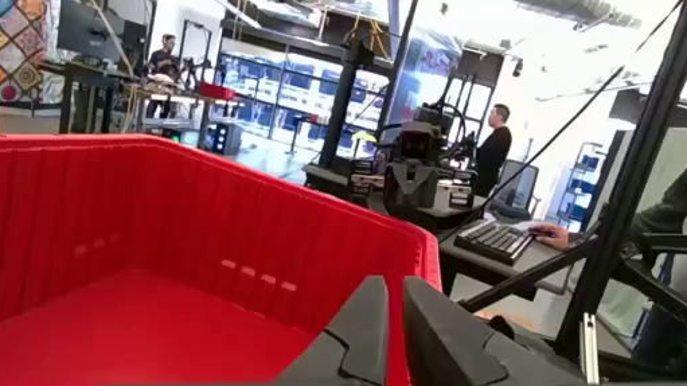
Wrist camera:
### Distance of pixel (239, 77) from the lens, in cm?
578.8 cm

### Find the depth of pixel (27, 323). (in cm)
46.0 cm

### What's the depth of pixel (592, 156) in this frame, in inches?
217.0 in

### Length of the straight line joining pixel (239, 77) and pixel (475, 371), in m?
6.083 m

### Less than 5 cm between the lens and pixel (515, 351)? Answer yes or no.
No

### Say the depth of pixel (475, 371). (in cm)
6.1 cm

